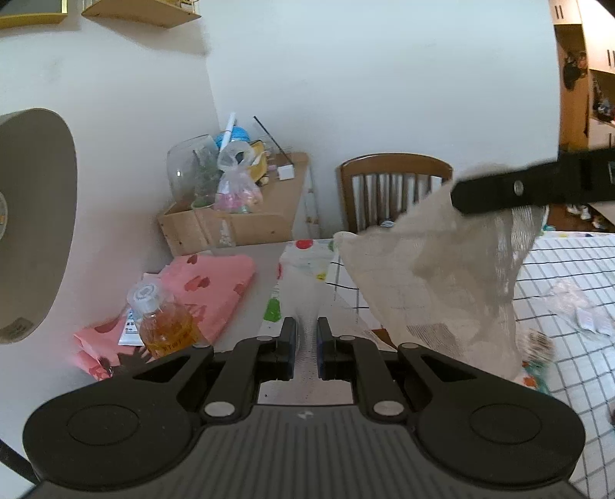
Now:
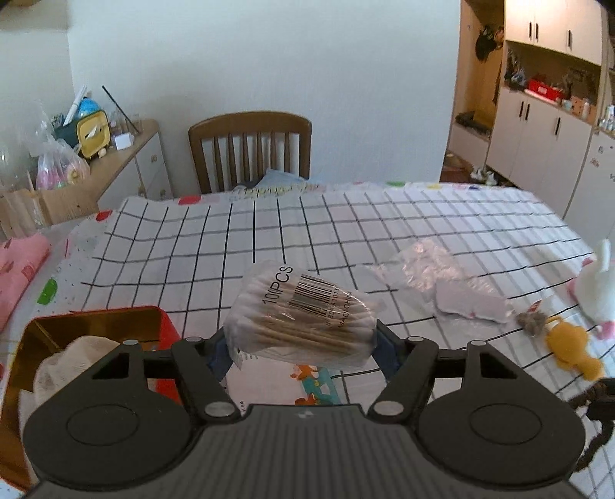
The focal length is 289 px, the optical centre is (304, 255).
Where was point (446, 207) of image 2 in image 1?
[573, 253]
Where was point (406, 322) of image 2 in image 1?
[562, 335]
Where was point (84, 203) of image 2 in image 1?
[280, 230]
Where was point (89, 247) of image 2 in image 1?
[307, 272]
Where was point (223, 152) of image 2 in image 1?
[370, 189]
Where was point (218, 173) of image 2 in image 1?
[365, 207]
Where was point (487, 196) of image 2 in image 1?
[597, 242]
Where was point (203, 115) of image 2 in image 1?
[351, 153]
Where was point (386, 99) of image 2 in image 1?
[506, 144]
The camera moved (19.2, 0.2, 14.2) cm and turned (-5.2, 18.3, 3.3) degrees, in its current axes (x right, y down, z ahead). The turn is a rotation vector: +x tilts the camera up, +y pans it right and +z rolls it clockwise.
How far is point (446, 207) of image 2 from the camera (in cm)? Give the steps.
Same point in image 1: (573, 253)
Lens distortion: too large to triangulate
Estimated depth ≈ 46.8 cm
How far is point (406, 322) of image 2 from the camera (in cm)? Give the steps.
Same point in image 1: (562, 335)
Lens distortion: too large to triangulate
Estimated depth ≈ 28.5 cm
